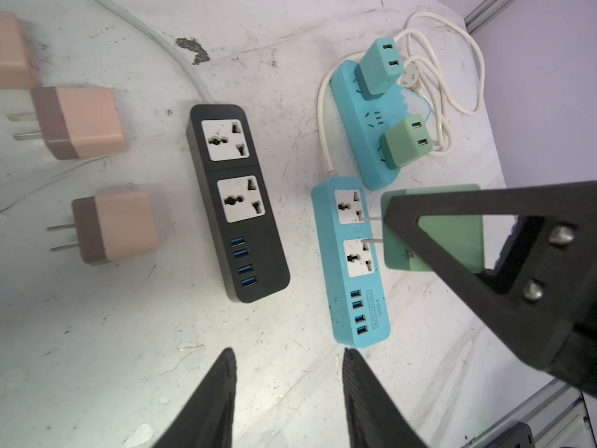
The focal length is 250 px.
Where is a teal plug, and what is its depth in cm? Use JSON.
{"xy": [380, 69], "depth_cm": 26.9}
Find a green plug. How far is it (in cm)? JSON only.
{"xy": [457, 232], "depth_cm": 11.8}
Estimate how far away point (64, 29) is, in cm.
20.5
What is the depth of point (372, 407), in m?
0.07
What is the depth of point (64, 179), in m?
0.18
